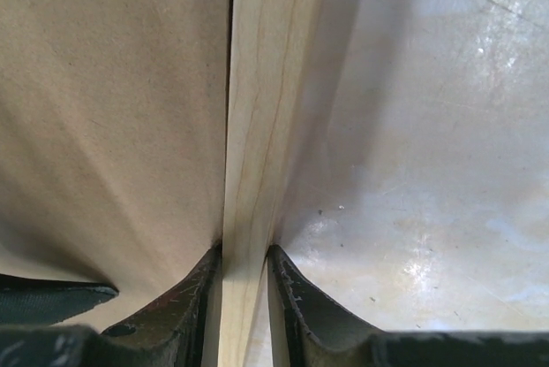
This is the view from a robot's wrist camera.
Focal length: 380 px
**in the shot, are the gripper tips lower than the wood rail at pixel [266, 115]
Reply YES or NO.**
YES

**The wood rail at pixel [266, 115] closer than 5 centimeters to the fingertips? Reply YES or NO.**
NO

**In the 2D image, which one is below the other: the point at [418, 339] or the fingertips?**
the point at [418, 339]

